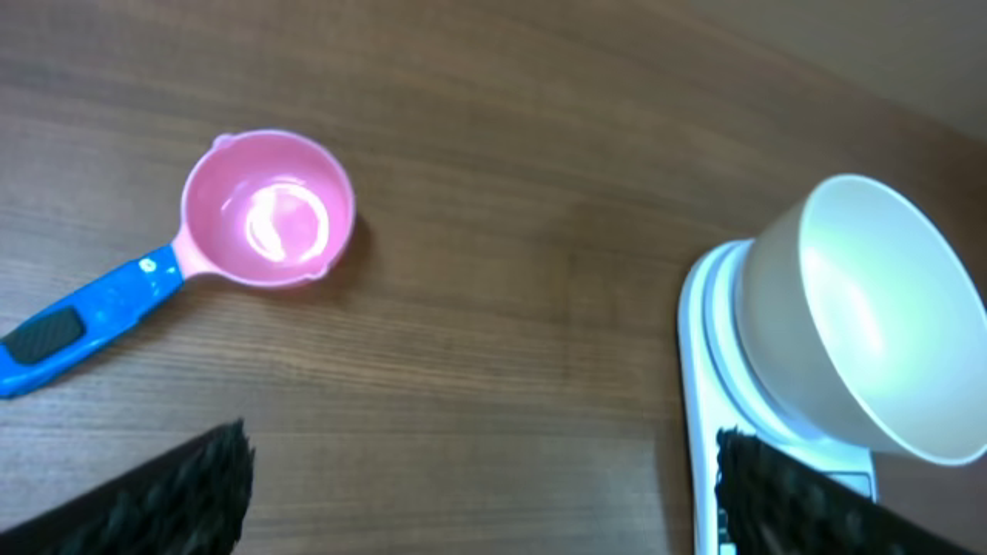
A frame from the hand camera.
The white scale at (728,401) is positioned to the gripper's right.
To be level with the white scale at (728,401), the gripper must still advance 7.0 in.
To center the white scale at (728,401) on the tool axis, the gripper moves 5.8 in right and 5.3 in down.
